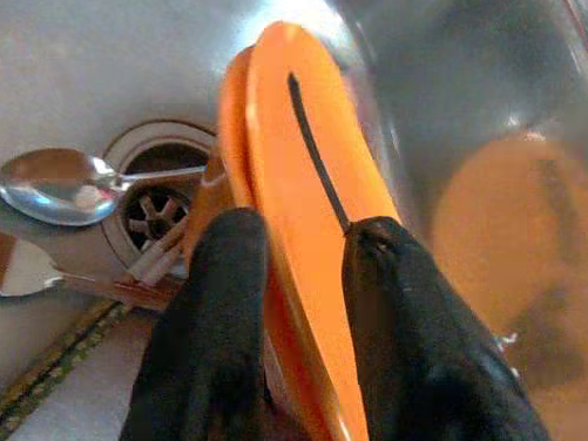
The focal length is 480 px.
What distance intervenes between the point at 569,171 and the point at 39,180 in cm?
28.0

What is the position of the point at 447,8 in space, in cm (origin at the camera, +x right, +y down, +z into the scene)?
(10.6, -14.6, 32.5)

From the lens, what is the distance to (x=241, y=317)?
6.8cm

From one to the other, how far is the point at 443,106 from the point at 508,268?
0.12 metres

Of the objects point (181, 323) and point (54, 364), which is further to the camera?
point (54, 364)

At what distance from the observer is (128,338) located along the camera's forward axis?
0.661 feet

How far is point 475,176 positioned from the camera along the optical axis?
1.042ft

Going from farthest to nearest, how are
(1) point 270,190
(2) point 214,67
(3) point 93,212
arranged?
(2) point 214,67 → (3) point 93,212 → (1) point 270,190

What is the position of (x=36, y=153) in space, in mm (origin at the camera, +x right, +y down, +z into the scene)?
(-113, -30, 202)

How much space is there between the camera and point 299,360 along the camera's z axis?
4.33 inches

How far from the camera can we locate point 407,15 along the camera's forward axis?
0.34 metres

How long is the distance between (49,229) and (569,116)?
0.28 meters

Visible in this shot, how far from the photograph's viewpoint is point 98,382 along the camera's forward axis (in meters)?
0.19

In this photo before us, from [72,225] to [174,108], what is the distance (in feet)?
0.30

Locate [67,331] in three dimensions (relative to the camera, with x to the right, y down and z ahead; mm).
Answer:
(-91, 45, 188)

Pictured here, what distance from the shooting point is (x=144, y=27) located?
10.28 inches

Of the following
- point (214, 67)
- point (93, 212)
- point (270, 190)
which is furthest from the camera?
point (214, 67)

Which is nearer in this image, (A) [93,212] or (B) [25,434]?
(B) [25,434]

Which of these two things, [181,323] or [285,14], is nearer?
[181,323]

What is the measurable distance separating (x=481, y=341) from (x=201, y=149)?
22.1 centimetres

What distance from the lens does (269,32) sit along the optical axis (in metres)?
0.19

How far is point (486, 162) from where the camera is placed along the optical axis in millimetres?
313

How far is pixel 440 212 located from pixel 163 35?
0.21 meters
